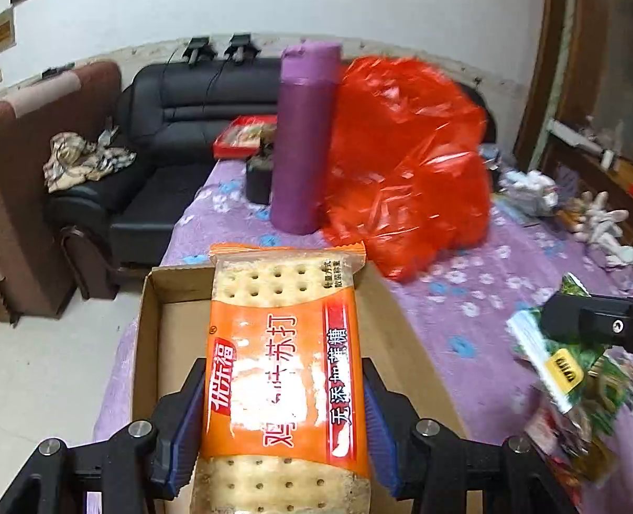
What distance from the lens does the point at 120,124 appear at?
1246 mm

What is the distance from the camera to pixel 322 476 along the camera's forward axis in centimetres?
8.1

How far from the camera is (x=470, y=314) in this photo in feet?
1.034

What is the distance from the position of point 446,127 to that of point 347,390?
0.990 feet

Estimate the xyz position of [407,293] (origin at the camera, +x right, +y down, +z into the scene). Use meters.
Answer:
(0.096, 0.037, 0.326)

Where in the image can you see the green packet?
(542, 352)

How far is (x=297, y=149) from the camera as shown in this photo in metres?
0.332

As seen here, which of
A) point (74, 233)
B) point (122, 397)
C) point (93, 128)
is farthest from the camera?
point (93, 128)

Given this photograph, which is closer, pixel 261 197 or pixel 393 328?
pixel 393 328

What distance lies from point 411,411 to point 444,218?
29.3 cm

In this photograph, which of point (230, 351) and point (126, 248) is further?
point (126, 248)

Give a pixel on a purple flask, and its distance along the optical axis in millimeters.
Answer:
[306, 138], 327 millimeters

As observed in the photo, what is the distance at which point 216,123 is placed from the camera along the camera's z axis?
1313mm

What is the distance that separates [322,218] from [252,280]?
274 mm

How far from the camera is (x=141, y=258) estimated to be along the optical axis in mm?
1051

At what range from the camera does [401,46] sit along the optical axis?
1.402 meters

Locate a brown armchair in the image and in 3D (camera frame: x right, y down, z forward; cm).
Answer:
(23,179), at (-99.2, -29.6, 74.3)

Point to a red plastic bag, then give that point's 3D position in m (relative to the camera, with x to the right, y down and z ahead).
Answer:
(406, 164), at (0.099, -0.101, 0.332)

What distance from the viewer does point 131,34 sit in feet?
3.874

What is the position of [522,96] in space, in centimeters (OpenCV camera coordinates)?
(132.2, -103.1, 154.7)

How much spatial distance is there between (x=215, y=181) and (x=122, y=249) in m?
0.789

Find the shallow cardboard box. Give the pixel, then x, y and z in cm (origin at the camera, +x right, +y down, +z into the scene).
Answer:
(152, 326), at (-13.0, 5.4, 22.7)
